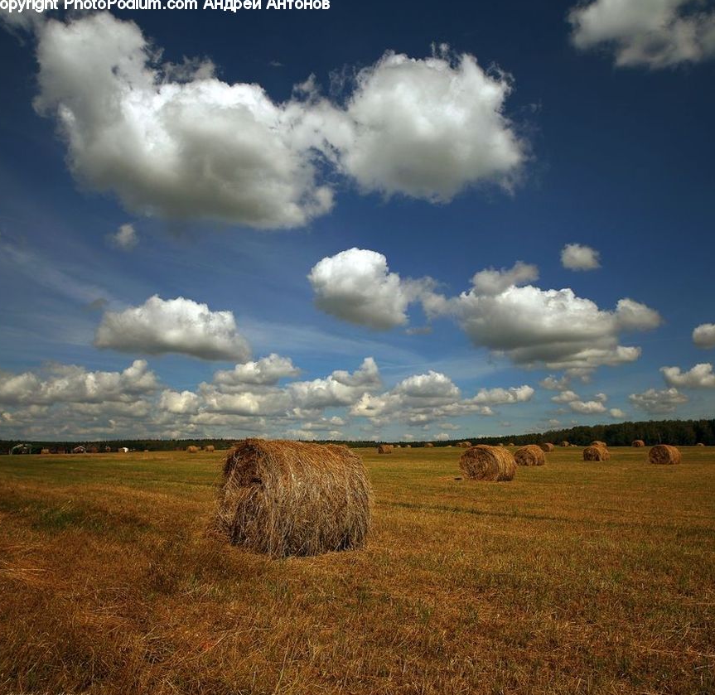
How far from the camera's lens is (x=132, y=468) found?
35.6 meters

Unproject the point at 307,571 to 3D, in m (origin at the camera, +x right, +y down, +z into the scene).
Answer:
(-0.80, 3.62, 8.53)

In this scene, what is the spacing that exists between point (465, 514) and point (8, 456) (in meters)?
70.1

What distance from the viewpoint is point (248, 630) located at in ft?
18.3

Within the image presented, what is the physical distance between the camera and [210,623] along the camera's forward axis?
584cm

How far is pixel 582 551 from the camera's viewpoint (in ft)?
31.2

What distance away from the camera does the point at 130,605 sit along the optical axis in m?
6.34

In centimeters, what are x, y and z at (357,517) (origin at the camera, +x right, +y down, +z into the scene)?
(0, 345, 1072)

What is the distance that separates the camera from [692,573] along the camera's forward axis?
26.4ft

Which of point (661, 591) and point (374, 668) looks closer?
point (374, 668)

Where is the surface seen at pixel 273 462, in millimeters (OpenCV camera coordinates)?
(-1670, 2318, 10607)

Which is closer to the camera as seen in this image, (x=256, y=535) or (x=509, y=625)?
(x=509, y=625)

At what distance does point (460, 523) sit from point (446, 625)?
22.4 ft

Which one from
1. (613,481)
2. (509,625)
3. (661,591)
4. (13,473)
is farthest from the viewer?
(13,473)

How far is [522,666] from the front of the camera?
492cm

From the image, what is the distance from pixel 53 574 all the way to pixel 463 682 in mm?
6103

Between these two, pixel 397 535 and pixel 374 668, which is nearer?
pixel 374 668

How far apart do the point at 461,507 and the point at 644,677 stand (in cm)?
1091

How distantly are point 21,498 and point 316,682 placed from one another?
14847 mm

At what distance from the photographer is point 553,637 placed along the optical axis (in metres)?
5.59

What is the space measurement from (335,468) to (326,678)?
641 cm

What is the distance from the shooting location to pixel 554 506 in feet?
51.8

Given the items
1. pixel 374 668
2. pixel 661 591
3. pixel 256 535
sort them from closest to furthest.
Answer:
pixel 374 668, pixel 661 591, pixel 256 535
